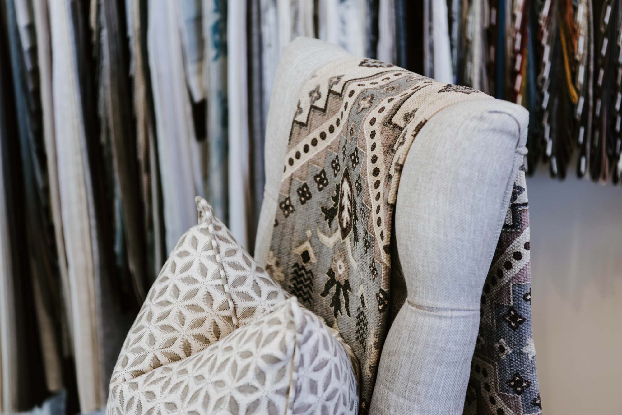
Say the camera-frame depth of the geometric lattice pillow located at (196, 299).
Somewhere near 1.312m.

